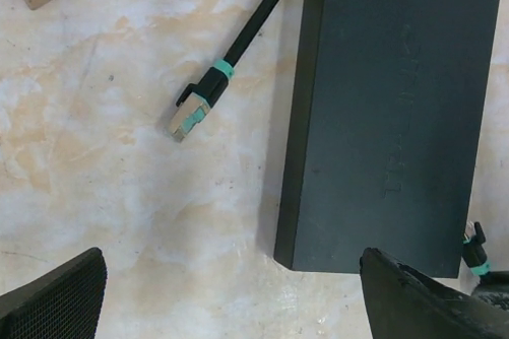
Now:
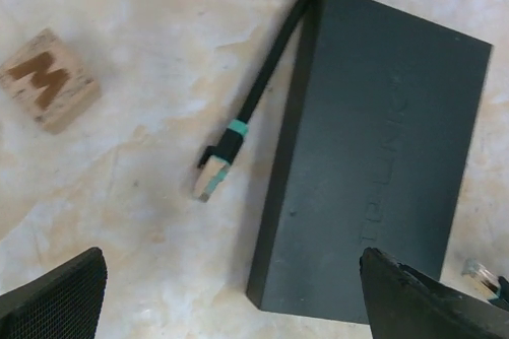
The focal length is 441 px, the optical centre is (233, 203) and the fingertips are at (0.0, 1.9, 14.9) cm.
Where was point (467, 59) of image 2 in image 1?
out of view
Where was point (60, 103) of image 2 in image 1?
out of view
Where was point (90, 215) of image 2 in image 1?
[59, 102]
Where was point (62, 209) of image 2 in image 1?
[30, 90]
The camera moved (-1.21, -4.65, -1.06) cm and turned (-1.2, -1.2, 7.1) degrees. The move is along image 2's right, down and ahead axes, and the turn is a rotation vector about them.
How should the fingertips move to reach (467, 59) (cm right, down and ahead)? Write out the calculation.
In image 1: out of view, so can't triangulate
Depth by eye ≈ 22.8 cm
Right of the camera ≈ 12.3 cm
Down from the camera ≈ -7.5 cm
From the fingertips = (right, down, depth) − fingertips = (12.3, -7.5, 22.8) − (0.0, 1.9, 14.9) = (12.3, -9.4, 7.9) cm
If I closed now, would that point be between the fingertips? no
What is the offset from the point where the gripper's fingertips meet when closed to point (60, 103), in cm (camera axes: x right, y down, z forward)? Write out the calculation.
In image 1: out of view, so can't triangulate
Depth by eye ≈ 17.6 cm
Right of the camera = (x − centre x) × depth ÷ focal length = (60 − 233) × 17.6 ÷ 441 = -6.9 cm
Down from the camera = (y − centre y) × depth ÷ focal length = (103 − 203) × 17.6 ÷ 441 = -4.0 cm
From the fingertips = (right, down, depth) − fingertips = (-6.9, -4.0, 17.6) − (0.0, 1.9, 14.9) = (-6.9, -5.9, 2.7) cm
If I closed now, would that point be between the fingertips? no
